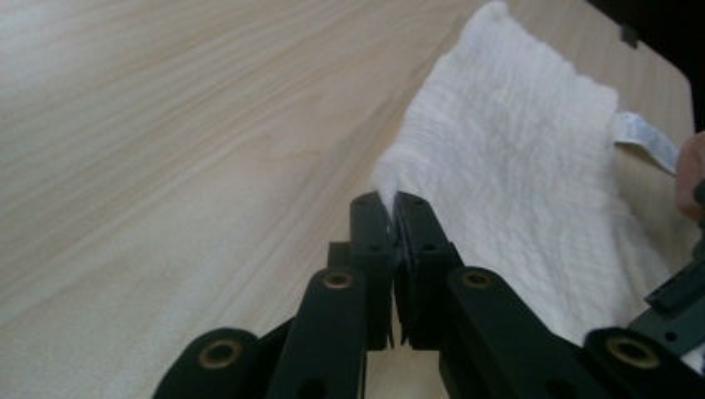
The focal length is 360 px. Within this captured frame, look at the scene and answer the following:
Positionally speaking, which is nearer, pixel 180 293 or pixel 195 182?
pixel 180 293

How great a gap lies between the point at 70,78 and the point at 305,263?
12.0 cm

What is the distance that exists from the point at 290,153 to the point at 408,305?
3.98 inches

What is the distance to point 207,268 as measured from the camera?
0.128 m

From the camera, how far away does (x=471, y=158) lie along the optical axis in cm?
20.0

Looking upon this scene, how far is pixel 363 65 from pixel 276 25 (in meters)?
0.054

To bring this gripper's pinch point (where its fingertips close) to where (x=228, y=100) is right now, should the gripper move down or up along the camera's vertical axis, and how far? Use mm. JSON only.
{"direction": "up", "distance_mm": 53}

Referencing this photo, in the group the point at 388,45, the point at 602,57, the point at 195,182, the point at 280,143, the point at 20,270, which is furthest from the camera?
the point at 602,57

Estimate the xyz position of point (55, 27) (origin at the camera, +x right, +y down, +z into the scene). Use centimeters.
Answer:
(-12.7, -7.4, 15.4)

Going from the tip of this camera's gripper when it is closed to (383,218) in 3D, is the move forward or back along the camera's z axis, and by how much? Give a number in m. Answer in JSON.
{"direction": "back", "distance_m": 0.018}

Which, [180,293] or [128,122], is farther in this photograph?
[128,122]

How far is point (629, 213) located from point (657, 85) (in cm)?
23.1

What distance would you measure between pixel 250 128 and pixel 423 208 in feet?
0.323

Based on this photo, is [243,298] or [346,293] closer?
[346,293]

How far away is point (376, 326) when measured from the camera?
7.8cm

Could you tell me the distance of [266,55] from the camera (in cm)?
19.0

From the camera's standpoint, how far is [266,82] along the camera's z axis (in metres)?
0.180

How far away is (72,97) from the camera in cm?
14.1

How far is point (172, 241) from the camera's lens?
0.419ft

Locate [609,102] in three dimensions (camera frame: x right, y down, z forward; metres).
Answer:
(0.201, -0.076, 0.280)

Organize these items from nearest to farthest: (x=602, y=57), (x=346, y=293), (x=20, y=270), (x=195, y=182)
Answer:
(x=346, y=293)
(x=20, y=270)
(x=195, y=182)
(x=602, y=57)

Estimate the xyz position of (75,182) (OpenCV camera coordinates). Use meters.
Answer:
(-0.097, -0.006, 0.126)

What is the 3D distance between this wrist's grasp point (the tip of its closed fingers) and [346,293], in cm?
4.7

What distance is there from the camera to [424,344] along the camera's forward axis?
0.263 ft

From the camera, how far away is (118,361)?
0.106m

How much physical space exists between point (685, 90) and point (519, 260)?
37.8 centimetres

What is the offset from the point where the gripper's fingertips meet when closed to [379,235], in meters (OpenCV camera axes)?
(-0.003, 0.001, -0.027)
